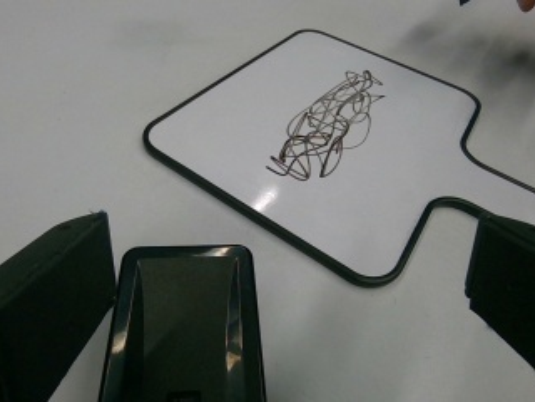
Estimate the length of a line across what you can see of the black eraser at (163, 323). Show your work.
Real size ≈ 4.7 cm
Endpoints: (112, 323), (258, 323)
Apparent size = 258 - 112 = 146 px
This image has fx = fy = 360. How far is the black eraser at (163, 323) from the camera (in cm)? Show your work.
Distance = focal length * real size / apparent size = 360 * 4.7 / 146 = 11.6 cm
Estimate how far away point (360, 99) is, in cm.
26.0
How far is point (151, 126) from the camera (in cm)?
22.2
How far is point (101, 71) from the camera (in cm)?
25.9
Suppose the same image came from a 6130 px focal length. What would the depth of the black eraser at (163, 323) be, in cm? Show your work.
Distance = focal length * real size / apparent size = 6130 * 4.7 / 146 = 197.3 cm
